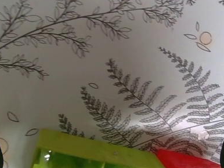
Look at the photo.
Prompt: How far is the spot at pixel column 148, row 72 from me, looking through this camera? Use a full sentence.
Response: In this image, the depth of the spot at pixel column 148, row 72 is roughly 123 mm.

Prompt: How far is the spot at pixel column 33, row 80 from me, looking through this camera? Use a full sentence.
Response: In this image, the depth of the spot at pixel column 33, row 80 is roughly 110 mm.

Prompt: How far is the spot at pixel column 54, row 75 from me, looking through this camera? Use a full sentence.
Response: In this image, the depth of the spot at pixel column 54, row 75 is roughly 112 mm.

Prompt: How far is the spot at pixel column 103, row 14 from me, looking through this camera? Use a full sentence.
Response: In this image, the depth of the spot at pixel column 103, row 14 is roughly 111 mm.

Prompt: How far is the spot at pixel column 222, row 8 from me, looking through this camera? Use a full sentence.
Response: In this image, the depth of the spot at pixel column 222, row 8 is roughly 125 mm.

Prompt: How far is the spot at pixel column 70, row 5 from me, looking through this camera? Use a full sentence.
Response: In this image, the depth of the spot at pixel column 70, row 5 is roughly 106 mm.

